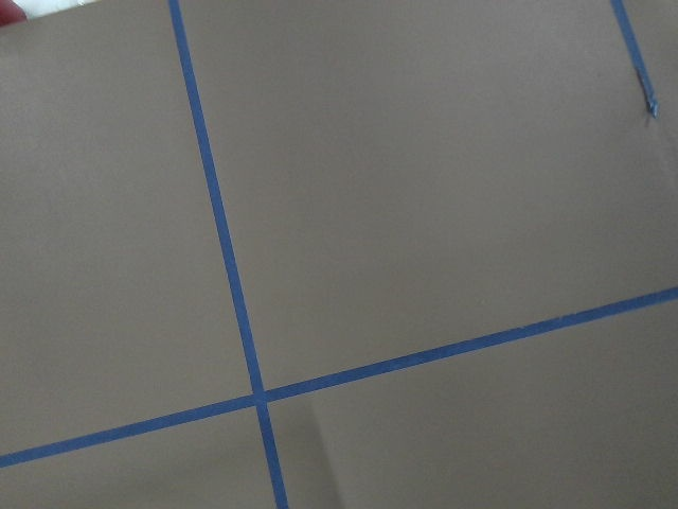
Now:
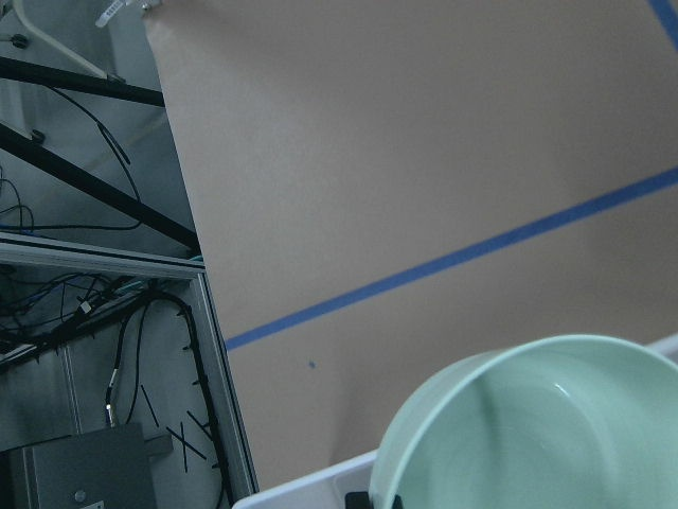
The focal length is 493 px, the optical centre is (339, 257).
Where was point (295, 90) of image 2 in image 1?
out of view
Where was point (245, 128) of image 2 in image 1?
out of view
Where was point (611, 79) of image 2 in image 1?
[191, 327]
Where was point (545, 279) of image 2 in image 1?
[120, 474]
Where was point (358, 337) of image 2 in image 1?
out of view
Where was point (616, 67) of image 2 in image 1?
[195, 319]
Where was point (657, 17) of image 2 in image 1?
[227, 289]
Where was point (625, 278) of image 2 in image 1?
[173, 481]
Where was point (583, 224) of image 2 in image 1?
[153, 435]
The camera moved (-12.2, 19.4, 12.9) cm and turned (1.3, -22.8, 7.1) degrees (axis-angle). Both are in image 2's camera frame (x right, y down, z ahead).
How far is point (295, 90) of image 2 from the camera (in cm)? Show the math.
Match in image 1: out of view, so can't triangulate
Depth by eye ≈ 43.3 cm
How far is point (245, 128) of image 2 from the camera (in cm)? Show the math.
Match in image 1: out of view, so can't triangulate
Depth by eye ≈ 45.2 cm
